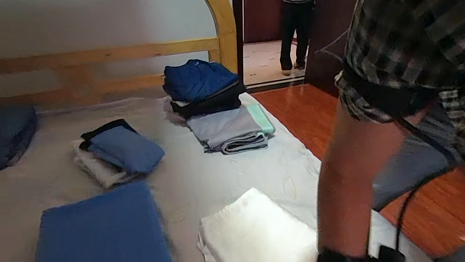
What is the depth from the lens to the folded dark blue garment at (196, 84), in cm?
89.3
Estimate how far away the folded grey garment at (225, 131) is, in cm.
82.8
